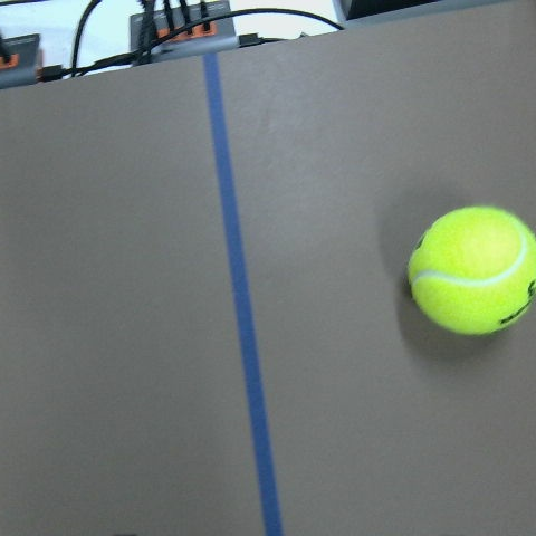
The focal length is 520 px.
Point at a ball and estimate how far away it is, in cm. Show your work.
Location: (476, 262)
Endpoints: (446, 328), (505, 210)
Size in the image = √((505 − 446)² + (328 − 210)²) = 132 px
Actual size ≈ 7.1 cm
Depth = focal length × actual size / size in the image = 520 × 7.1 / 132 = 28.0 cm
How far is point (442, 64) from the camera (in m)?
0.350
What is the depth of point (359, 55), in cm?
35.3
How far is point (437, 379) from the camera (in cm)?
29.2
